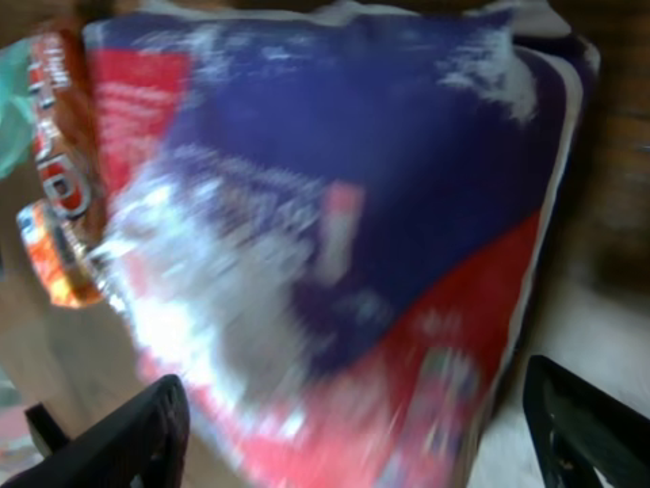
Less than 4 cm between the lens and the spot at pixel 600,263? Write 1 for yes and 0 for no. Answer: 0
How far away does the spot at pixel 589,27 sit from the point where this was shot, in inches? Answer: 3.4 in
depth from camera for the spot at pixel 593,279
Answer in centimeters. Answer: 9.9 cm
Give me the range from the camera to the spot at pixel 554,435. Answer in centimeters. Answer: 8.1 cm
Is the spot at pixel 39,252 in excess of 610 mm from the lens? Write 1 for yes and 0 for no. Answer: 0
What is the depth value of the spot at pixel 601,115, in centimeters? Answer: 8.9 cm
